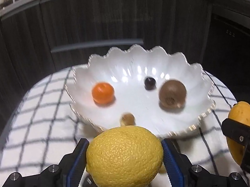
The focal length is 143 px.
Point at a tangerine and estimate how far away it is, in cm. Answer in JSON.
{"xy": [102, 93], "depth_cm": 28.1}
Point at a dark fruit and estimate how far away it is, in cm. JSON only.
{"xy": [150, 83], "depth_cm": 31.9}
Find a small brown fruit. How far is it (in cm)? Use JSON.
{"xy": [128, 119], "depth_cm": 24.4}
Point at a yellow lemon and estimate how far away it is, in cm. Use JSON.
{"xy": [124, 159], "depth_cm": 8.6}
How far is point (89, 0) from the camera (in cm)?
60.7
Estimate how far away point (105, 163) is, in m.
0.086
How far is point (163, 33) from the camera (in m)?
0.747
